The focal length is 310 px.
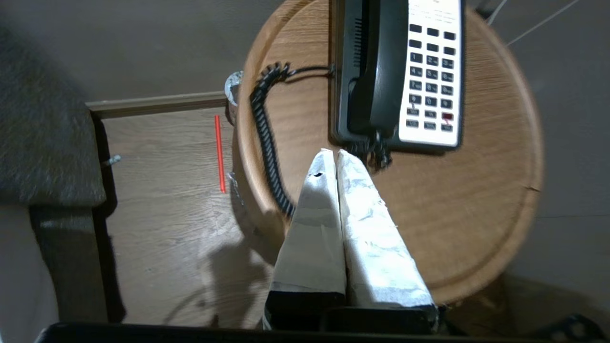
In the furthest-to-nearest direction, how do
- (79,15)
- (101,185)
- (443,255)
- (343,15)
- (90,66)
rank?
1. (101,185)
2. (90,66)
3. (79,15)
4. (443,255)
5. (343,15)

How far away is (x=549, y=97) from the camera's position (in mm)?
838

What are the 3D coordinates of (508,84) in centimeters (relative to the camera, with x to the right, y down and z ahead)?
(28.3, -12.8, 43.4)

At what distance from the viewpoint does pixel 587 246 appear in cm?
80.0

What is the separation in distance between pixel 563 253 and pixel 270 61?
98.7 centimetres

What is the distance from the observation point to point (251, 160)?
0.312 meters

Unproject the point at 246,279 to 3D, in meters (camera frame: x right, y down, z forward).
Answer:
(-0.176, 0.302, 0.889)

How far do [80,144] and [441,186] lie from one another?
662 millimetres

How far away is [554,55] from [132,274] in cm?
124.4

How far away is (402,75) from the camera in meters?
0.302

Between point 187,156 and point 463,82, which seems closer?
point 463,82

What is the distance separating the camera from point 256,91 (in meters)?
0.324

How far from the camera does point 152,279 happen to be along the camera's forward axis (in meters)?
0.811

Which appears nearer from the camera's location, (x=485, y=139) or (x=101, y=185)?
(x=485, y=139)

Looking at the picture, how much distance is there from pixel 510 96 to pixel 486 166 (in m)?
0.113

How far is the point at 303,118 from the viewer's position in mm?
339

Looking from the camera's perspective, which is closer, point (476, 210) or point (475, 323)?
point (476, 210)

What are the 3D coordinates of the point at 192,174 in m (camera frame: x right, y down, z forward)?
(-0.330, -0.002, 0.890)

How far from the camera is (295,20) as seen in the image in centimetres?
35.1

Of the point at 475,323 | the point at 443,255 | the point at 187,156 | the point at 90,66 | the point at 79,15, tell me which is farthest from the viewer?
the point at 475,323

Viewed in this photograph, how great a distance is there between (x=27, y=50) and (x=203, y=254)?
587 mm

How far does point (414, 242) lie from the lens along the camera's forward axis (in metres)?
0.358

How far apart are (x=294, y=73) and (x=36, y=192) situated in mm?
386
